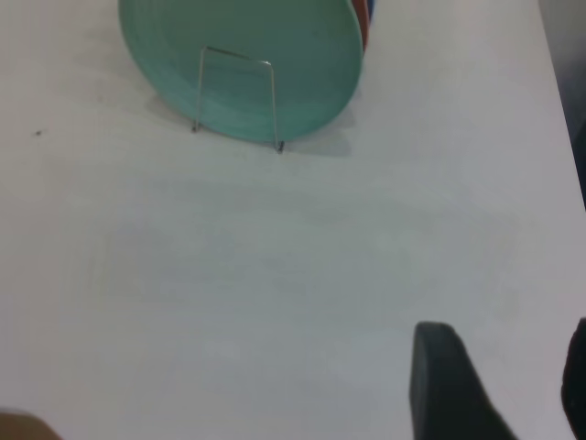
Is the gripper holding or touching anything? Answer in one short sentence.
No, the gripper doesn't appear to be holding or touching anything in view.
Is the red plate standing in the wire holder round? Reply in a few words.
The front plate is green, with a rounded edge.
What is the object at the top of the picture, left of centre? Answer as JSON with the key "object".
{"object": "plate in a wire stand"}
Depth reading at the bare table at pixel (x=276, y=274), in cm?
~47.3 cm
